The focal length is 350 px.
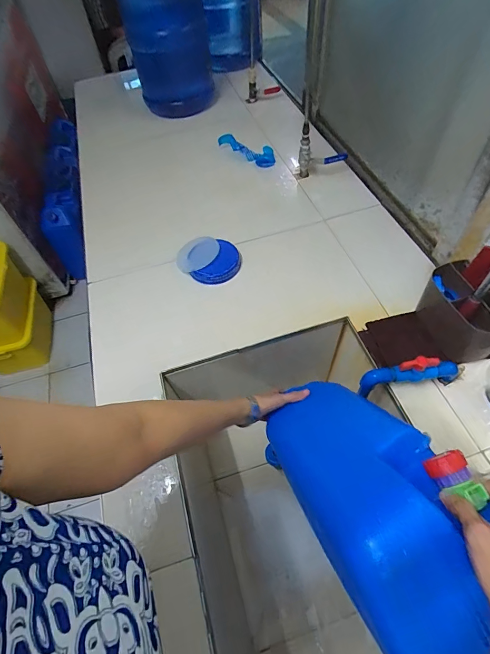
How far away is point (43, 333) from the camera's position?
6.103ft

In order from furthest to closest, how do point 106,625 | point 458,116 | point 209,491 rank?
point 209,491 → point 458,116 → point 106,625

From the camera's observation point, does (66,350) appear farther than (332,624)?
Yes

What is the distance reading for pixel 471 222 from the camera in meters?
0.649

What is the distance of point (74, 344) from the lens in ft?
6.012

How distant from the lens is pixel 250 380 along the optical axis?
0.878 metres

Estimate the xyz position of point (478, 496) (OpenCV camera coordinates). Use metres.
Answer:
(0.214, 0.155, 0.321)

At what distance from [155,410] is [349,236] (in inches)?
26.55

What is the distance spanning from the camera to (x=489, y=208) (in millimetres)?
586

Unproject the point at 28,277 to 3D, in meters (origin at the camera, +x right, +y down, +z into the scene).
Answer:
(-1.062, -0.244, 1.711)

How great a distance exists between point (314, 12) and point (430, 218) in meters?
0.696

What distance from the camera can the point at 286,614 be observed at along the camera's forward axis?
77.1 centimetres

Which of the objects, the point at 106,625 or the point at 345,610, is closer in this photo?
the point at 106,625

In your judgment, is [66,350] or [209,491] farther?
[66,350]

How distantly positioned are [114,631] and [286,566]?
71.2cm

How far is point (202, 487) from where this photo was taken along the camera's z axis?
0.923 metres

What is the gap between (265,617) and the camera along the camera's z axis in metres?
0.771

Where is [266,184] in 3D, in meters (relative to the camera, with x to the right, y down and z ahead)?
(0.067, -0.435, 1.066)

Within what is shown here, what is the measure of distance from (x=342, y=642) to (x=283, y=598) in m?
0.138

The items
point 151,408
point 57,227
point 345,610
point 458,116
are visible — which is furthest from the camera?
point 57,227

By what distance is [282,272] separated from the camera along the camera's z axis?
78.8 cm

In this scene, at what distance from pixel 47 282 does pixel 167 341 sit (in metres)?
1.354
